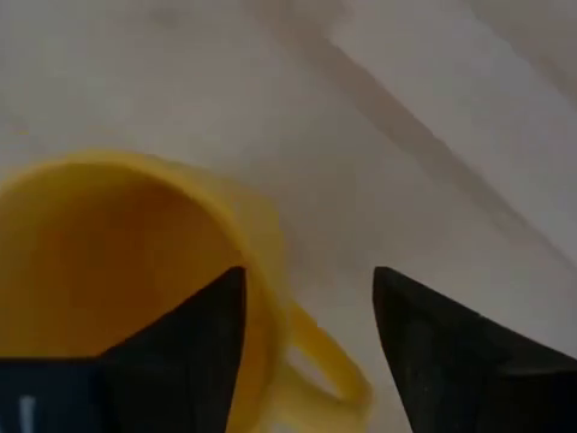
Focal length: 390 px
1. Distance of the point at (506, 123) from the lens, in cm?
17.0 centimeters or so.
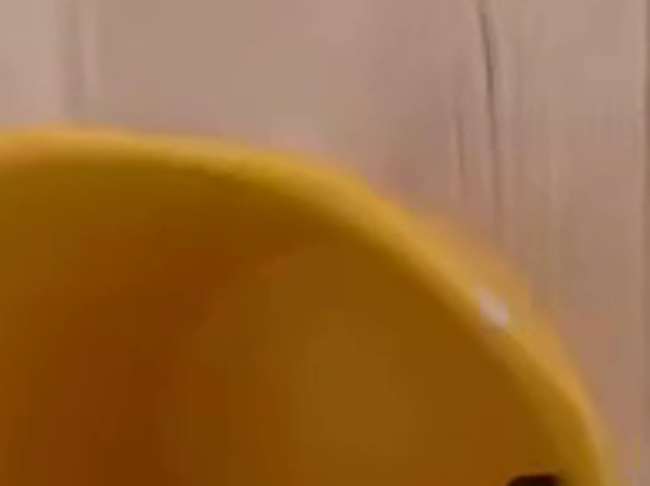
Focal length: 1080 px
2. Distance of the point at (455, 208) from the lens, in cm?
18.0 centimeters or so.
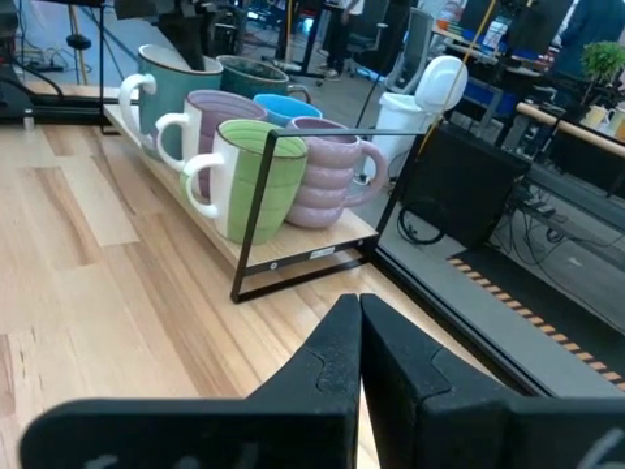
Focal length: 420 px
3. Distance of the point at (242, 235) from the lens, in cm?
40.7 centimeters or so.
